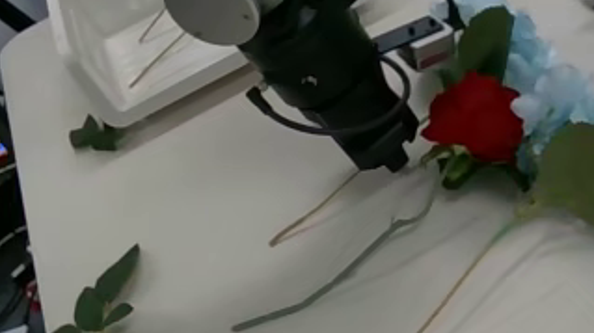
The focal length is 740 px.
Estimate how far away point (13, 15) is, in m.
1.37
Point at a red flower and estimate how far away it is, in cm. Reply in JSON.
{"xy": [479, 116], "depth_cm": 60.1}
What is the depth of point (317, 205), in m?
0.69
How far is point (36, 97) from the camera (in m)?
1.00
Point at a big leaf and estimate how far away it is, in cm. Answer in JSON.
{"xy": [589, 173], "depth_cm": 52.7}
